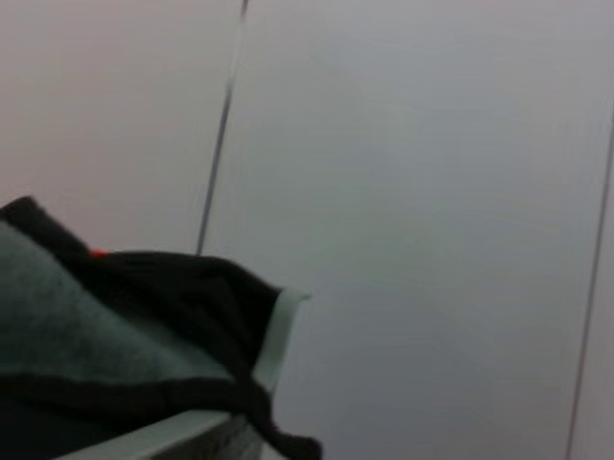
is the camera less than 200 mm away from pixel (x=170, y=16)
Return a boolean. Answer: False
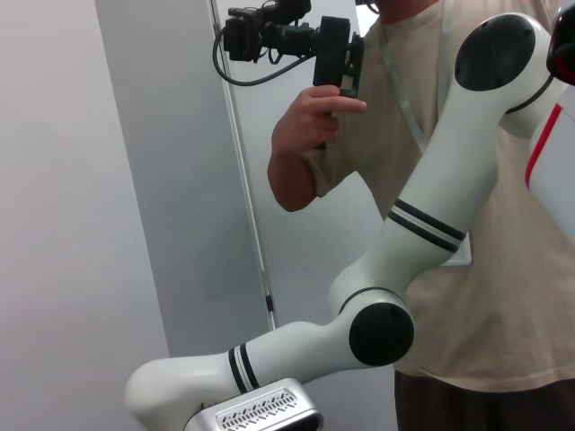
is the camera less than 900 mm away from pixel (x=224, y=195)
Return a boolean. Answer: False
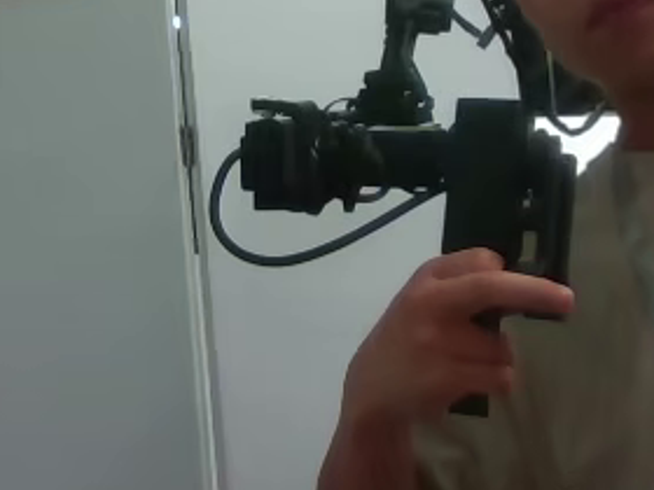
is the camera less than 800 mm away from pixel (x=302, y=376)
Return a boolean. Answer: False
